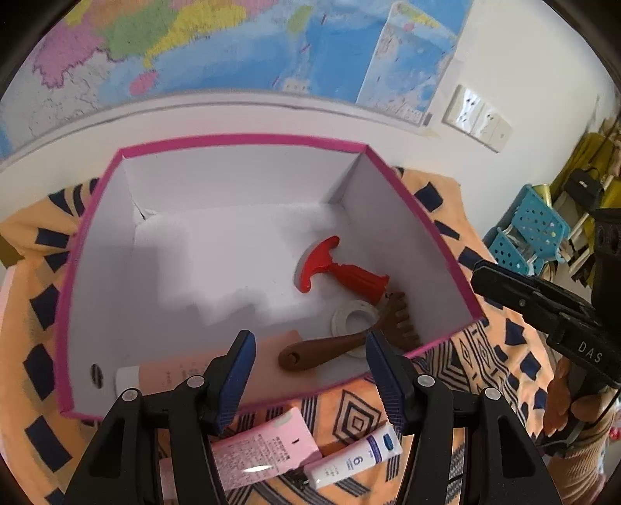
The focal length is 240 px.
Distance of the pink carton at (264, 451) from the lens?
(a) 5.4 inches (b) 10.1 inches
(a)

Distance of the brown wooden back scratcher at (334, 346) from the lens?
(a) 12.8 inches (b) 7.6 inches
(b)

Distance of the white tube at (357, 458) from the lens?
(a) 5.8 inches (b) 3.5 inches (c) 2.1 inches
(a)

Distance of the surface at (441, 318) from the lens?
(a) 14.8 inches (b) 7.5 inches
(b)

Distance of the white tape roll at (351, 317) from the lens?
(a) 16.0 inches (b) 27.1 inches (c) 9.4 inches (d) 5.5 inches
(c)

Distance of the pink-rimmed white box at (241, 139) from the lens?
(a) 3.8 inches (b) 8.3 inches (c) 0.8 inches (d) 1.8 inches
(b)

